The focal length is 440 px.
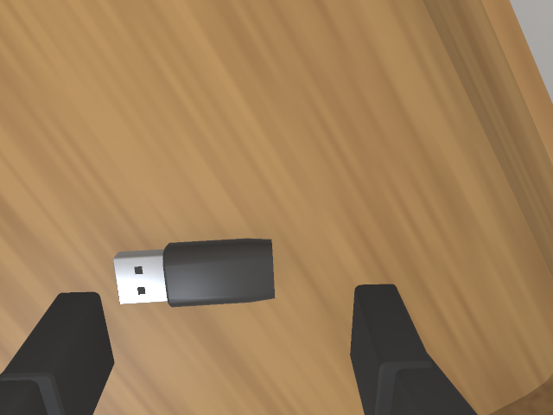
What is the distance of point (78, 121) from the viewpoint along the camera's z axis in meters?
0.102

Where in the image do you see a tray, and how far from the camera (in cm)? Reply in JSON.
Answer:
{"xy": [295, 163], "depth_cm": 10.6}

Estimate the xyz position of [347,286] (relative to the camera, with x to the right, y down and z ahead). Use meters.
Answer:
(0.019, 0.021, 0.115)

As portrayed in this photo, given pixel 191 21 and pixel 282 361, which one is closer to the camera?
pixel 191 21

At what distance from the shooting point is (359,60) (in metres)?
0.101

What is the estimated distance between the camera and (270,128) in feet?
0.341

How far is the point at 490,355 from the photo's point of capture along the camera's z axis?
0.402 ft

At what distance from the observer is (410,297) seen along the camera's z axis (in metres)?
0.117

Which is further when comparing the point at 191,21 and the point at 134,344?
the point at 134,344

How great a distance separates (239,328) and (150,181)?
4.5 cm

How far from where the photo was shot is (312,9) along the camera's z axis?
9.8 centimetres

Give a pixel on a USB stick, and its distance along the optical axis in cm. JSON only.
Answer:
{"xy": [197, 273], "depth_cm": 10.3}

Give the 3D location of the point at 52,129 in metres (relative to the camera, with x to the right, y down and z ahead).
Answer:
(-0.052, -0.018, 0.102)

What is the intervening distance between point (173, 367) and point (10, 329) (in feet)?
0.140

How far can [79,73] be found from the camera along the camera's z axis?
0.099 metres

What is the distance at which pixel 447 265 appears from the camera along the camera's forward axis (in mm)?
115

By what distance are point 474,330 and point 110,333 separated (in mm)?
97

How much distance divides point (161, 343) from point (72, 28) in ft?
0.260
